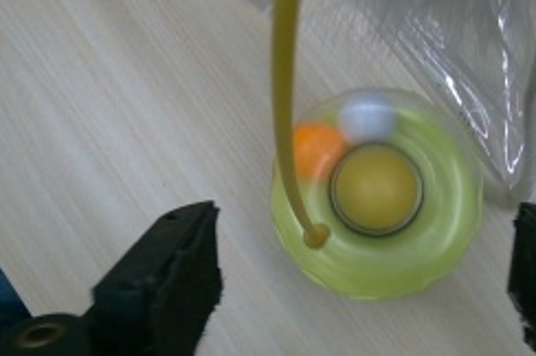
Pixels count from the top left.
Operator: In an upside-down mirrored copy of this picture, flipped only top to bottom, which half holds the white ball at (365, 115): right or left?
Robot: right
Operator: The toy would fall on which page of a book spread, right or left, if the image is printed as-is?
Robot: right
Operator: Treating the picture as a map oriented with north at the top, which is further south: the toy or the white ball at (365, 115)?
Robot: the toy
